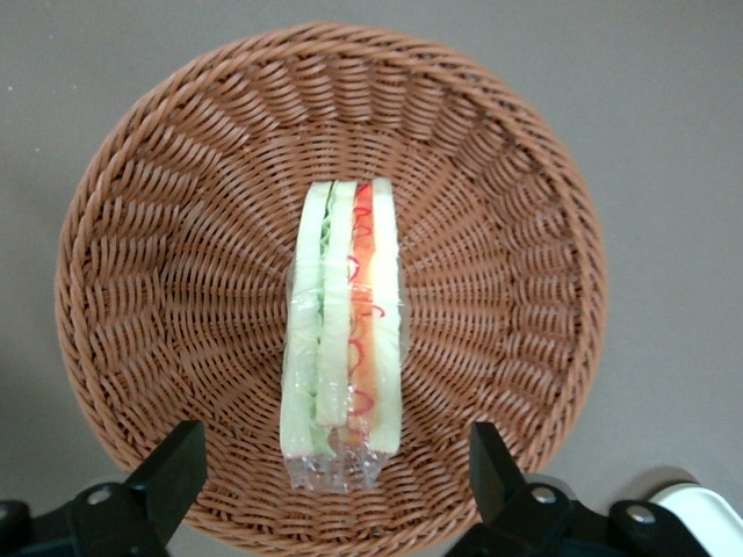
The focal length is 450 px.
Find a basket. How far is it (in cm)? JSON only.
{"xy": [152, 291], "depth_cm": 27.2}
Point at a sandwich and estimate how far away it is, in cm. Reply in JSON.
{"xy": [345, 334], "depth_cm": 19.6}
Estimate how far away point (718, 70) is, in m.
0.292
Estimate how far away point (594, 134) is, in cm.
29.2
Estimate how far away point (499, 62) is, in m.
0.282
